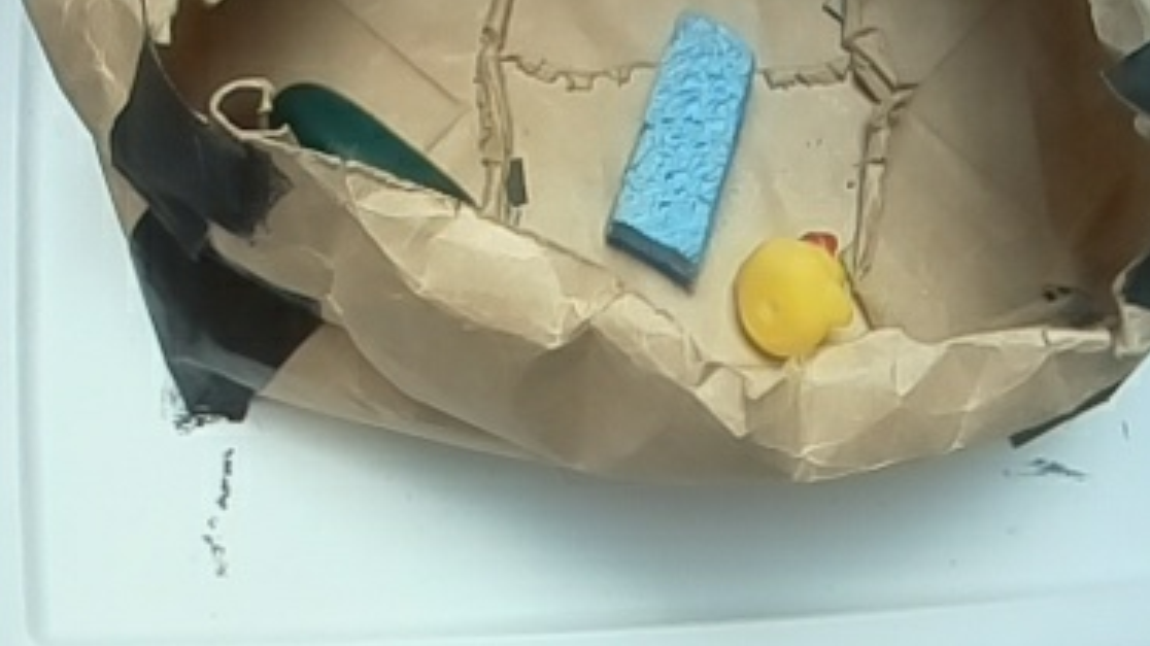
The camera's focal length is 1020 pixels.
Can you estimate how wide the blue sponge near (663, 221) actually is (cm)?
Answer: I'd put it at 2.6 centimetres.
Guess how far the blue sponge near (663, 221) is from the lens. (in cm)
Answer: That's 28.5 centimetres.
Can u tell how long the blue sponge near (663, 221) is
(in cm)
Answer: That's around 7.1 centimetres.
